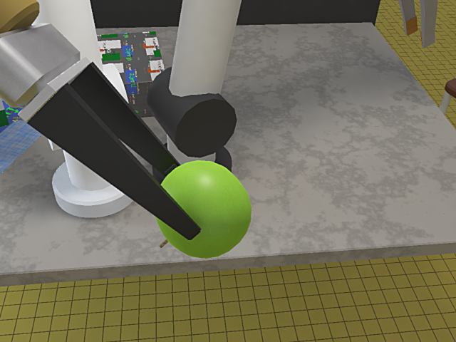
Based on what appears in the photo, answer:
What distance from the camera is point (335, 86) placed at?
1.105 meters

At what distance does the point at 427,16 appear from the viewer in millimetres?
865

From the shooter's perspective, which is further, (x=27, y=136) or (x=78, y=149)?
(x=27, y=136)

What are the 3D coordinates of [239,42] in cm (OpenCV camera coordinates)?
(2.8, -32.6, 125.8)

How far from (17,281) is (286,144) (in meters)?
0.512

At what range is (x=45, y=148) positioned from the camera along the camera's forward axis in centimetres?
90.8

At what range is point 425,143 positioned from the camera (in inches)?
37.49

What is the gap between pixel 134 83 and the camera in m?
0.939

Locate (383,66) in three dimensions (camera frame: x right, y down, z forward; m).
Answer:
(0.370, -0.248, 1.182)

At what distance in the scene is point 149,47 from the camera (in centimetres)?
105.0

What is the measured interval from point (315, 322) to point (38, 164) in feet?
3.231

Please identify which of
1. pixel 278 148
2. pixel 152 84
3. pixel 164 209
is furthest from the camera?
pixel 278 148

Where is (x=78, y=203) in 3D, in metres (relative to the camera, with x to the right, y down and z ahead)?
(-0.227, 0.049, 0.756)

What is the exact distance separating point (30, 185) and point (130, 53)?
35.7cm

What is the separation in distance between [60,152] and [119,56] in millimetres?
245

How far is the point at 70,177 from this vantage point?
0.784 meters

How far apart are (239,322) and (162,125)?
90.2 cm

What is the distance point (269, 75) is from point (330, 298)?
790 mm

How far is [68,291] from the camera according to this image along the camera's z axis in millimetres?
1559

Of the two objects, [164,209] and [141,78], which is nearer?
[164,209]

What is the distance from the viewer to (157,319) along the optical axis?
1493mm

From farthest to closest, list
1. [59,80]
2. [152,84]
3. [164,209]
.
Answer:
[152,84], [164,209], [59,80]
